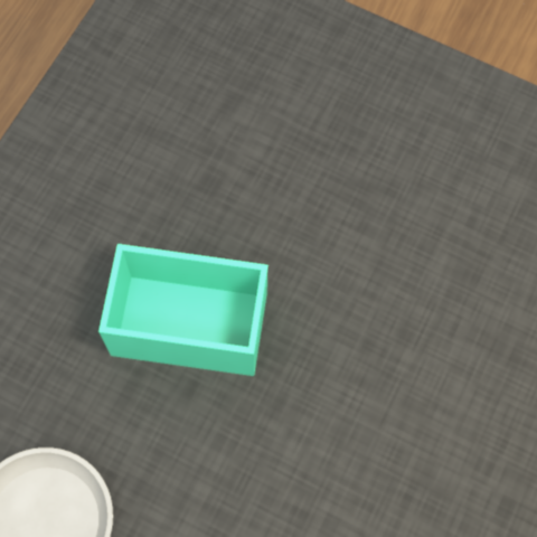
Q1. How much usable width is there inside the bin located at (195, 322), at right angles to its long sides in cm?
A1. 7.4

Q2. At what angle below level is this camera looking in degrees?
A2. 70

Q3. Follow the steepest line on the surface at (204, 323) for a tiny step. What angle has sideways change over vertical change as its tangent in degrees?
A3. 90

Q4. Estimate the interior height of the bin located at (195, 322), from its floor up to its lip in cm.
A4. 7.3

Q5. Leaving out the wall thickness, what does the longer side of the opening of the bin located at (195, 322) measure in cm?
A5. 12.7

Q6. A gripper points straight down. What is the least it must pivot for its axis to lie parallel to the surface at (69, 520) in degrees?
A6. 90

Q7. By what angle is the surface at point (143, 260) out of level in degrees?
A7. 90

